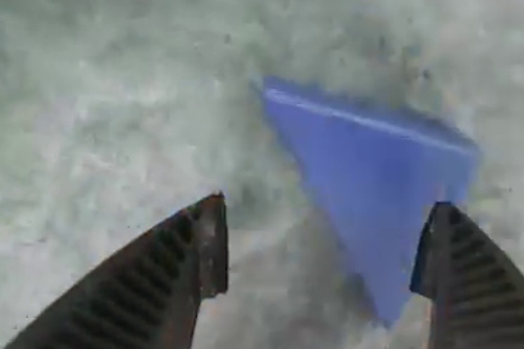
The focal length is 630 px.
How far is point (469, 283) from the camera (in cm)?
10.1
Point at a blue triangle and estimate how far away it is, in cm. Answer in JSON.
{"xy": [371, 179], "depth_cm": 13.0}
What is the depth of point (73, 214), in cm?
13.3
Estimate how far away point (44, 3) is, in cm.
11.6
